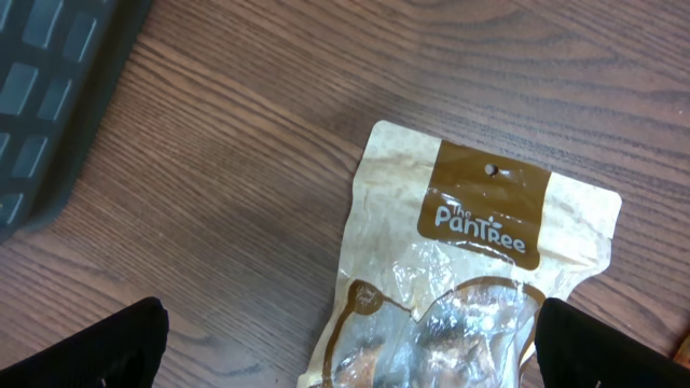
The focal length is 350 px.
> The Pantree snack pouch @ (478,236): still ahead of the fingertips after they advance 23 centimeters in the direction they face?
no
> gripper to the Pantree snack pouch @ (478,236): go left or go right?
right
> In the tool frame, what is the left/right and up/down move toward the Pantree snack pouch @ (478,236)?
right 7.5 centimeters; down 3.6 centimeters
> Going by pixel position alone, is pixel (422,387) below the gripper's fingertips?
yes
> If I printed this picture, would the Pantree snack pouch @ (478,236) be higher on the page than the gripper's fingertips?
yes
